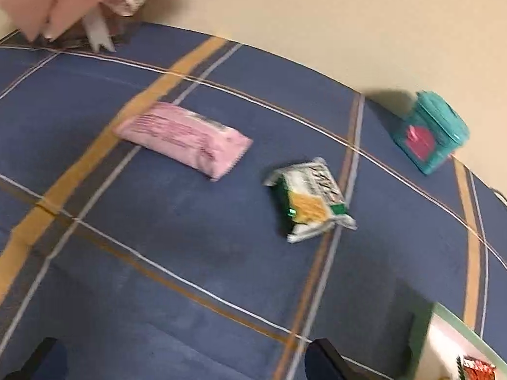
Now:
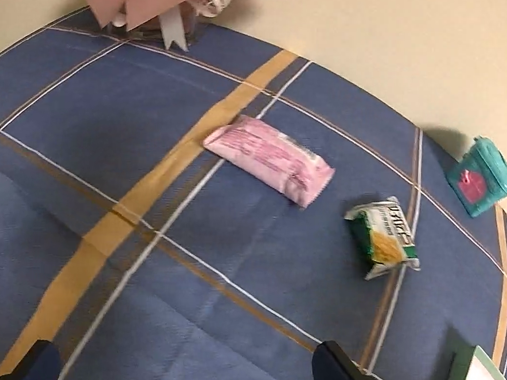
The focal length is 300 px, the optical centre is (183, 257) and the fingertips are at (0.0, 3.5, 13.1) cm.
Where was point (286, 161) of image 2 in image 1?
[192, 136]
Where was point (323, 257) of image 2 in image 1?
[241, 224]
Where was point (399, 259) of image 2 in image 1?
[325, 218]
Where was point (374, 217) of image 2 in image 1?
[294, 178]
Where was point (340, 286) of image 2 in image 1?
[261, 251]
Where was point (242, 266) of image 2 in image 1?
[153, 241]
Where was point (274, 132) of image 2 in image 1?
[182, 111]
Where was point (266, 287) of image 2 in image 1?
[180, 259]
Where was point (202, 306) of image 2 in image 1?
[116, 282]
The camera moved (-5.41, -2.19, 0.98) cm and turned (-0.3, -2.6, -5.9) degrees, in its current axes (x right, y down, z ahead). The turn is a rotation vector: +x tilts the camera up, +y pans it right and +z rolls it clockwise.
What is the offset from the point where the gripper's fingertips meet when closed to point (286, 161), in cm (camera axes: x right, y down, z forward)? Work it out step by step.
Same point in image 1: (192, 136)
Lens distortion: too large to triangulate
Depth ≈ 22.2 cm
Right of the camera ≈ 8.2 cm
Down from the camera ≈ -7.8 cm
From the fingertips = (right, down, depth) - fingertips = (8.2, -7.8, 22.2) - (0.0, 3.5, 13.1) = (8.2, -11.3, 9.1) cm
Between the fingers? no
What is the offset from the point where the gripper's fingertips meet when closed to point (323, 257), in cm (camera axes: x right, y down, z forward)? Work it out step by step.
Same point in image 1: (241, 224)
Lens distortion: too large to triangulate
Depth ≈ 22.5 cm
Right of the camera ≈ 11.4 cm
Down from the camera ≈ 0.0 cm
From the fingertips = (right, down, depth) - fingertips = (11.4, 0.0, 22.5) - (0.0, 3.5, 13.1) = (11.4, -3.5, 9.4) cm
Between the fingers? no
